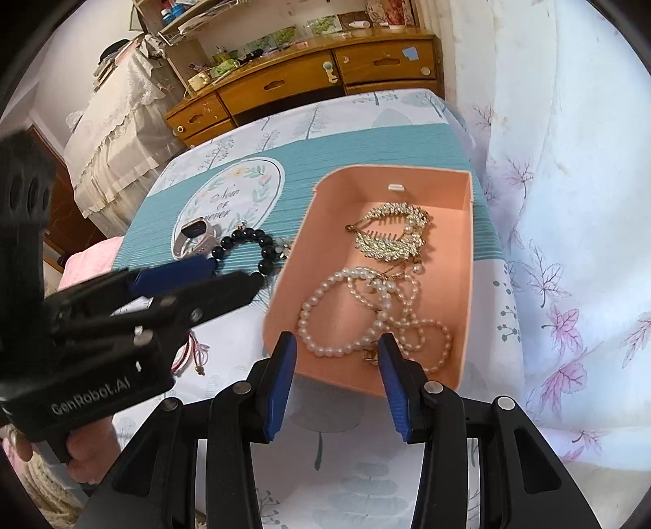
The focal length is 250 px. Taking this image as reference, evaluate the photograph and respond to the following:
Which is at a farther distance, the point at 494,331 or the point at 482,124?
the point at 482,124

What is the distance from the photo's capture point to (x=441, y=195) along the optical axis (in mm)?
203

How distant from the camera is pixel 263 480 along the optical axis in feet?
0.489

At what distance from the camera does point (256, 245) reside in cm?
26.1

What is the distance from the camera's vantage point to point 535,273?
0.281 m

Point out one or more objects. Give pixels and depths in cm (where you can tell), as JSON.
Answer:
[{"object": "black bead bracelet", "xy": [252, 243]}, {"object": "leaf-print curtain", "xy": [570, 204]}, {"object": "pearl necklace", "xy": [366, 313]}, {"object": "beige smartwatch", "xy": [195, 235], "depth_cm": 30.5}, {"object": "red cord bracelet", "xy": [191, 353]}, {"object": "gold leaf comb", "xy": [392, 234], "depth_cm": 21.8}]

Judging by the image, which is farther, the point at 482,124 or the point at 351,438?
the point at 482,124

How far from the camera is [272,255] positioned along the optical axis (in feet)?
0.781

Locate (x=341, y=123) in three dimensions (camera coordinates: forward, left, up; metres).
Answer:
(0.343, -0.009, 0.251)

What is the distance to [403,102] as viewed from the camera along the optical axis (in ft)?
1.111

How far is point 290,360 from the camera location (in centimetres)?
10.2

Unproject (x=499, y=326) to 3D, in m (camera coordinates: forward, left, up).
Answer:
(0.157, -0.124, -0.036)

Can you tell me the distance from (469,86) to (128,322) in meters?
0.688

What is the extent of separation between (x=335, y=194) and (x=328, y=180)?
0.016m

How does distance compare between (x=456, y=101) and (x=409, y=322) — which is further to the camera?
(x=456, y=101)

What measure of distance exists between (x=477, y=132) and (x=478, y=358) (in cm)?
60.8

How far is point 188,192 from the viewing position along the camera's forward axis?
382 millimetres

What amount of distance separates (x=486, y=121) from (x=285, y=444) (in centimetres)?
73.1
